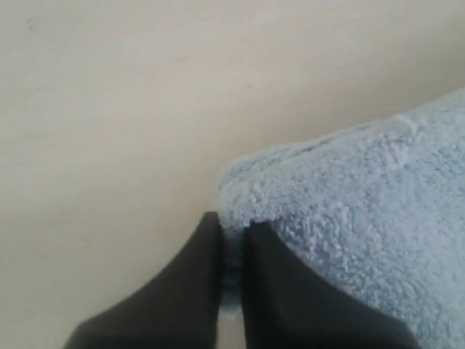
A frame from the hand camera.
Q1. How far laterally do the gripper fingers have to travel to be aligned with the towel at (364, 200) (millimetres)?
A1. right by 50 millimetres

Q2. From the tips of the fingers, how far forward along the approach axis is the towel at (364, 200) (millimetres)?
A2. 23 millimetres

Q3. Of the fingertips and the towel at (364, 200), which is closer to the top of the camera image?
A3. the towel at (364, 200)

